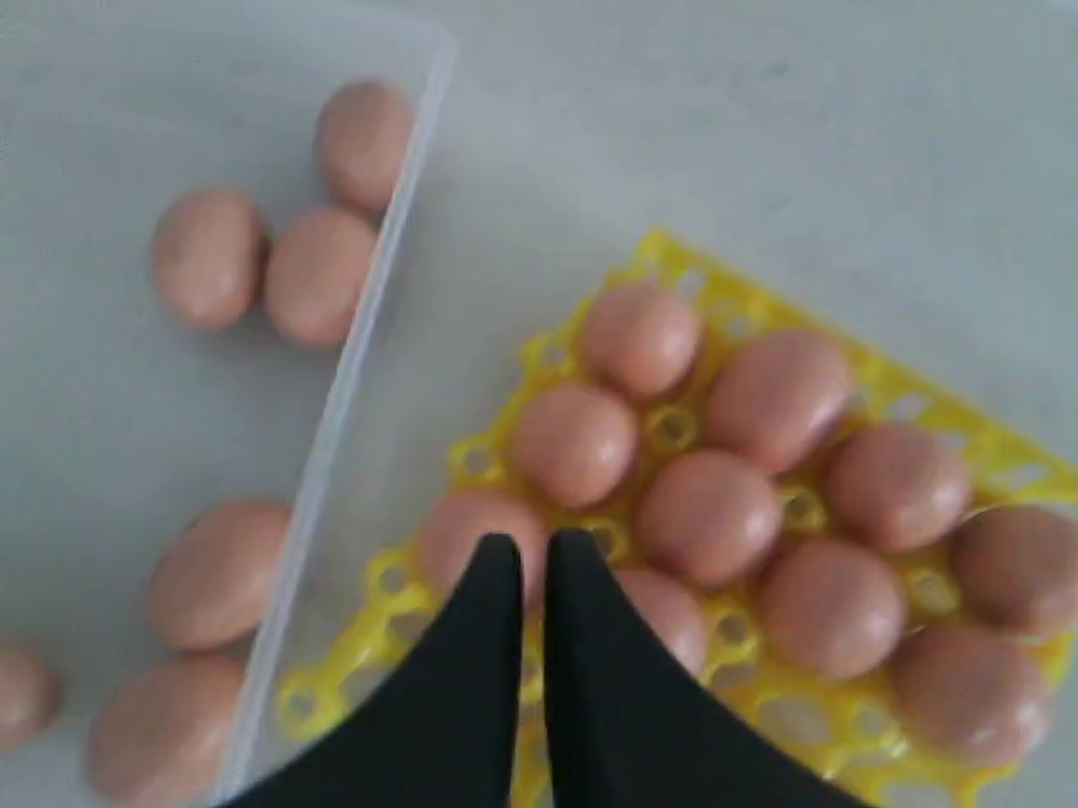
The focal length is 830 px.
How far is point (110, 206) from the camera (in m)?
0.339
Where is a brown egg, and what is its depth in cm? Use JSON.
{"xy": [211, 588], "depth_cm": 26.3}
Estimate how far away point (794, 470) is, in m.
0.271
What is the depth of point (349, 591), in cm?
30.2
